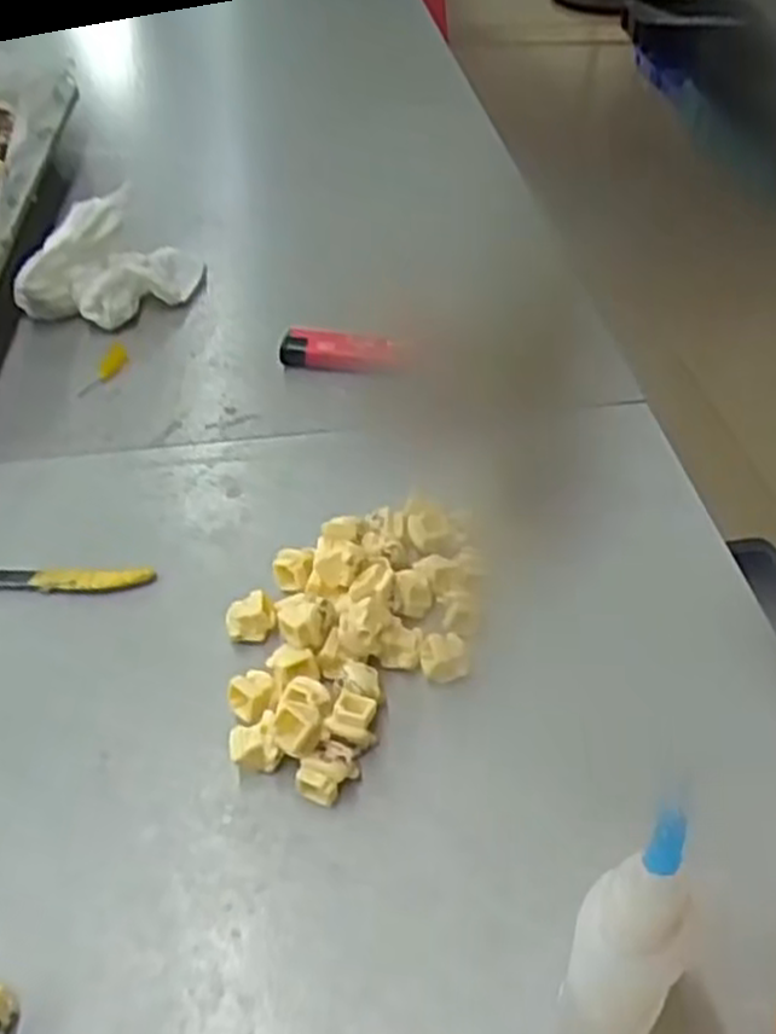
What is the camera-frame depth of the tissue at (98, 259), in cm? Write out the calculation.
Edges: (14, 299), (129, 187)
Actual size across the view: about 7.3 cm
Apparent size = sqrt((129 - 14)^2 + (299 - 187)^2) = 161 px
Focal length: about 920 px
Depth = focal length * actual size / apparent size = 920 * 7.3 / 161 = 41.7 cm
